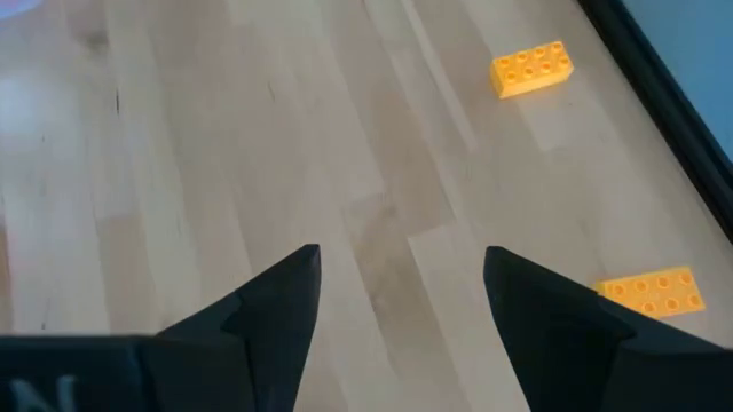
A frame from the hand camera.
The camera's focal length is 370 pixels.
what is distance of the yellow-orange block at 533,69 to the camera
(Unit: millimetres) Looking through the camera, the yellow-orange block at 533,69 is about 332 mm away.
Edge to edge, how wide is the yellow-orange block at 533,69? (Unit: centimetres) The real width of the yellow-orange block at 533,69 is roughly 3.5 cm.
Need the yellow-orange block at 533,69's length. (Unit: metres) A ruler laid along the yellow-orange block at 533,69 would read about 0.069 m.
